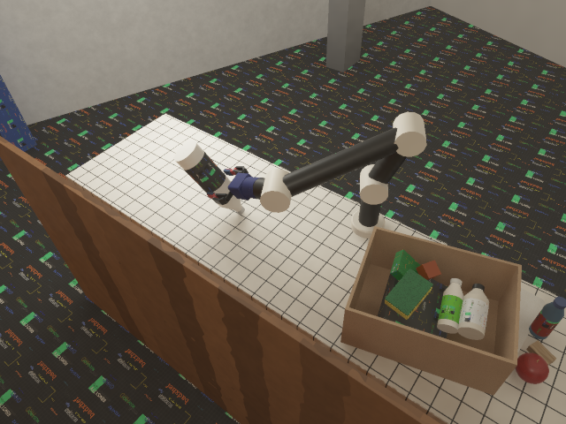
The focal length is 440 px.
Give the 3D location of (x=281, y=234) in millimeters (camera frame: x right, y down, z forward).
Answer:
(-5, 77, 1511)

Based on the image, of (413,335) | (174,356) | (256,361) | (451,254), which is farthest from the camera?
(174,356)

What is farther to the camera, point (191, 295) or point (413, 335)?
point (191, 295)

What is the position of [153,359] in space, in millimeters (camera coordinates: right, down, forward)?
(-561, 641, 1920)

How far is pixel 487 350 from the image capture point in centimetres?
119.6

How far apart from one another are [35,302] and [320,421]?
1.645m

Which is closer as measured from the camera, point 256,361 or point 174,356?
point 256,361

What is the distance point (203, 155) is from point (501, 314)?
3.217 ft

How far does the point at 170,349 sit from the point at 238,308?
831mm

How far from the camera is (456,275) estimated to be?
1.294 metres

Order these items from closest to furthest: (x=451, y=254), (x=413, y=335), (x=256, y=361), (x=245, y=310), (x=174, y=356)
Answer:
(x=245, y=310) < (x=413, y=335) < (x=256, y=361) < (x=451, y=254) < (x=174, y=356)

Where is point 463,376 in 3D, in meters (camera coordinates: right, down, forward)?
(0.452, 0.412, 1.108)

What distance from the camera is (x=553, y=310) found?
1.138 metres

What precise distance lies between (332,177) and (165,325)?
77.7 cm

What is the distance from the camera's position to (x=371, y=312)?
4.224ft

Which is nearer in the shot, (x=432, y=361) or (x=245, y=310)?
(x=245, y=310)

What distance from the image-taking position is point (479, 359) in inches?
40.62

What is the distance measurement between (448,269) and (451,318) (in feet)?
0.634

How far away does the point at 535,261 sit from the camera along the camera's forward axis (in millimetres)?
2230

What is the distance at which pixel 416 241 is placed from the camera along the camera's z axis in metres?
1.264

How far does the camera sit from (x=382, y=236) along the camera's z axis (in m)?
1.302

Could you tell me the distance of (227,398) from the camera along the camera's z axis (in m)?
1.608

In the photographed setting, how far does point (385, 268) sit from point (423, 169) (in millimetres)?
1524
